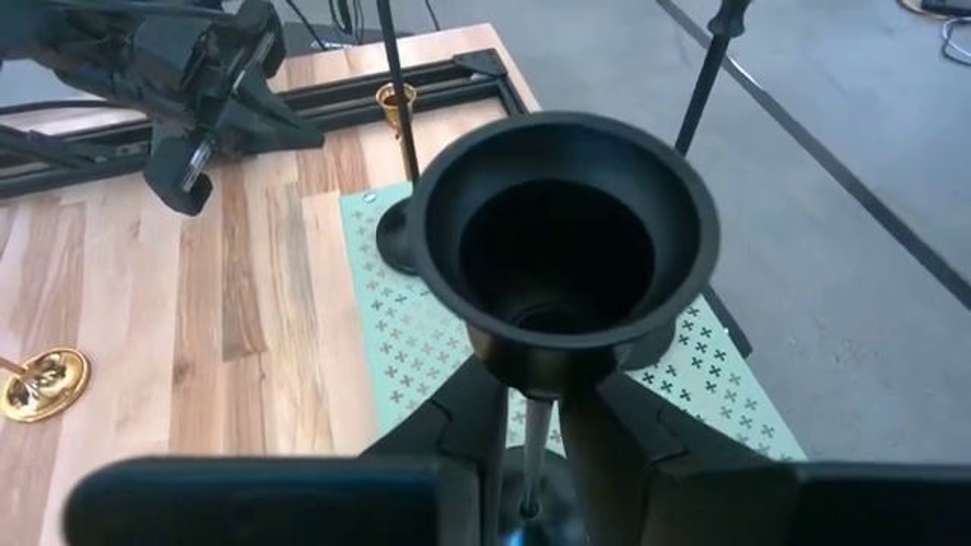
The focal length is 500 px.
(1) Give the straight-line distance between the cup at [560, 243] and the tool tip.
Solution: 1.2 inches
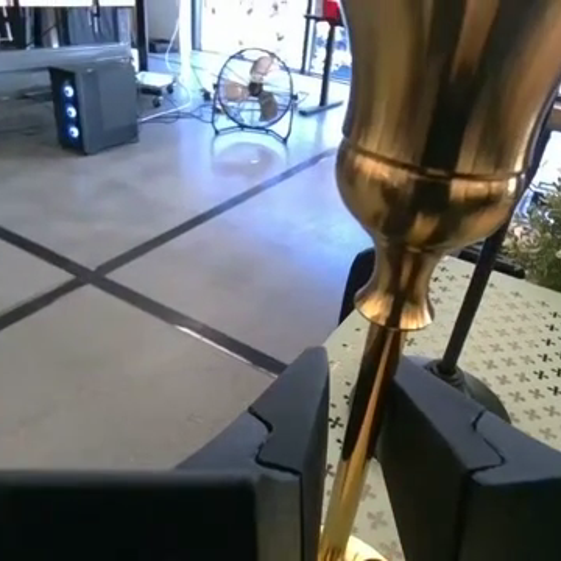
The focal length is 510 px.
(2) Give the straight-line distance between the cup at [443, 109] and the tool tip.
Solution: 2.5 inches
